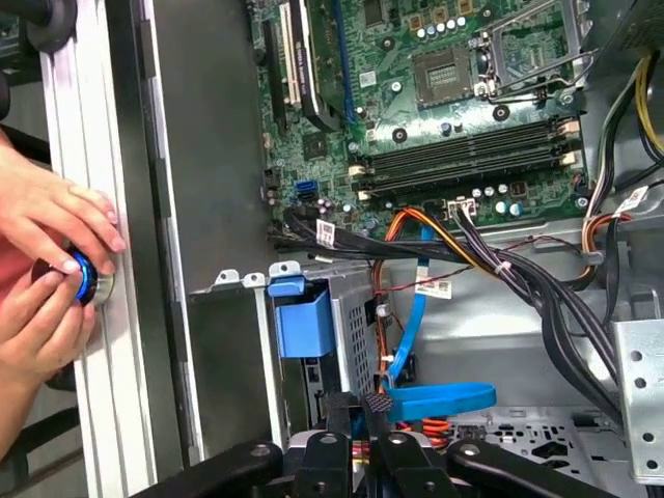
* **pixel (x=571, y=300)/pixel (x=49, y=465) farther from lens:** pixel (x=49, y=465)
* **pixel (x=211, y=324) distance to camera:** 252 mm
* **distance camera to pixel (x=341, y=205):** 341 mm
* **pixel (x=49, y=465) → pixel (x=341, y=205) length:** 1347 mm
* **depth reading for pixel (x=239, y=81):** 337 mm
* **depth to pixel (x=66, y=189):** 444 mm
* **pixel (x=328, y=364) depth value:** 208 mm
